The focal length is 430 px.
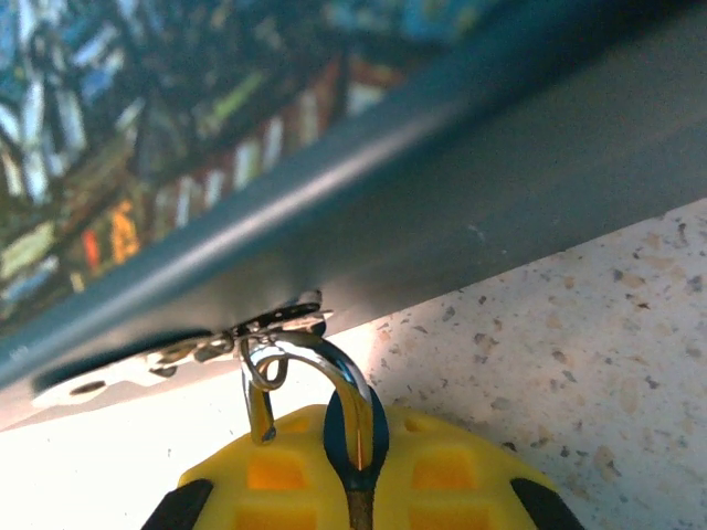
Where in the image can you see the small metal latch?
(283, 322)

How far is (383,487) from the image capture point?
6.1 centimetres

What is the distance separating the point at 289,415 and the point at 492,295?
0.155 ft

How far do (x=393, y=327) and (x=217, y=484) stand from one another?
50mm

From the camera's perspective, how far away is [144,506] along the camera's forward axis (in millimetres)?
141

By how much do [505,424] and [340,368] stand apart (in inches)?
1.60

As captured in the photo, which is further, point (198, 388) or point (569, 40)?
point (198, 388)

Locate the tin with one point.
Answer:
[497,144]

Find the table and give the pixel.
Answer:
[574,364]

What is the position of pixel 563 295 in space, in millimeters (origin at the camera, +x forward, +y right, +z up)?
(81, 39, -5)

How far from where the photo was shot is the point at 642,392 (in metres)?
0.074

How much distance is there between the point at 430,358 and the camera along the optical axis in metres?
0.094

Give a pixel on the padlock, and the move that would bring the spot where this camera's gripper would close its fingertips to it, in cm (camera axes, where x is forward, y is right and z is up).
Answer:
[357, 422], offset (-2.3, -0.1, 1.0)

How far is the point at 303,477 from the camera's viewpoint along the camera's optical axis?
6.6 centimetres

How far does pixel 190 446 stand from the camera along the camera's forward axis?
131 mm

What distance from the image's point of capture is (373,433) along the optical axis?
0.076m

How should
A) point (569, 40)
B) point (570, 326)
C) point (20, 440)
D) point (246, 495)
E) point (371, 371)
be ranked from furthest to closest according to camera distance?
point (20, 440), point (371, 371), point (570, 326), point (246, 495), point (569, 40)

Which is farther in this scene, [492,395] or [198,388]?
[198,388]

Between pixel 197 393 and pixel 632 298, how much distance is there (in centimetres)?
11.6

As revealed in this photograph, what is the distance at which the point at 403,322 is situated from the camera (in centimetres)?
9.8

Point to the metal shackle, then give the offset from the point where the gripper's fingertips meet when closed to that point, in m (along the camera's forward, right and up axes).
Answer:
(340, 367), offset (-0.027, -0.004, 0.020)

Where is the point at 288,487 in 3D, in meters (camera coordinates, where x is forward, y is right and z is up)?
(0.065, -0.010, -0.033)
